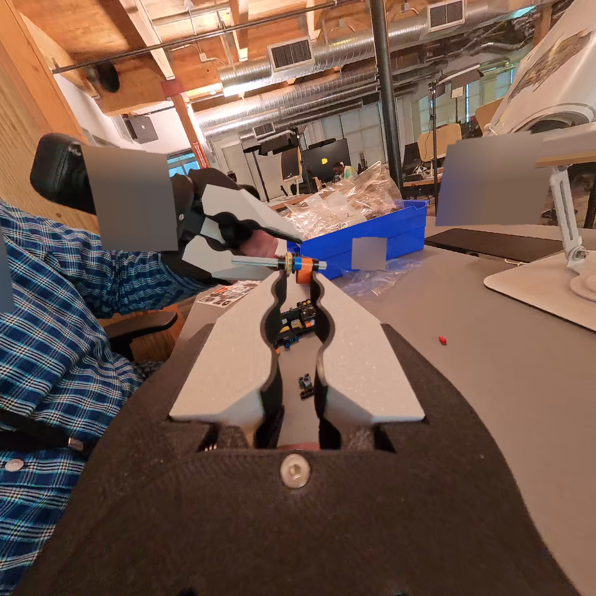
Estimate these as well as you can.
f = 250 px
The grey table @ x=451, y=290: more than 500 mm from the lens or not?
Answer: Nope
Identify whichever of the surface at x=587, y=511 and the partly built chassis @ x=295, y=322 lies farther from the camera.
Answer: The partly built chassis @ x=295, y=322
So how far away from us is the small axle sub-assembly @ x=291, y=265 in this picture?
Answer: 14.2 cm
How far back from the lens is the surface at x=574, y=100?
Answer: 22.8 cm
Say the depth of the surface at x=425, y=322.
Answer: 32.9 cm
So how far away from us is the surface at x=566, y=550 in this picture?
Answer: 13.1 cm
